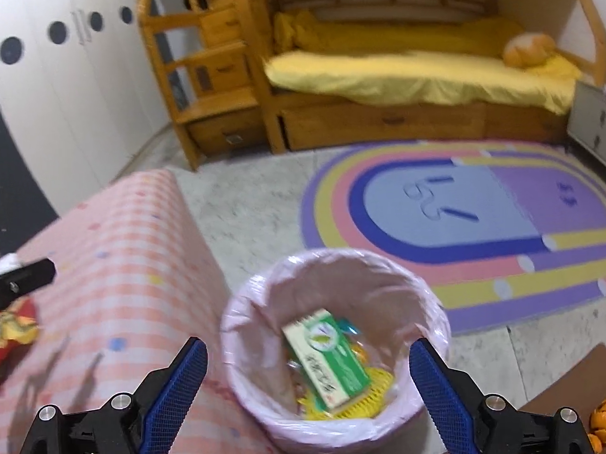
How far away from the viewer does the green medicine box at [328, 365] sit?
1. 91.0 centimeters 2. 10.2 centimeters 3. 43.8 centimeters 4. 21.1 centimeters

3

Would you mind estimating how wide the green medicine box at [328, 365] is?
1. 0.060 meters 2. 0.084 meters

2

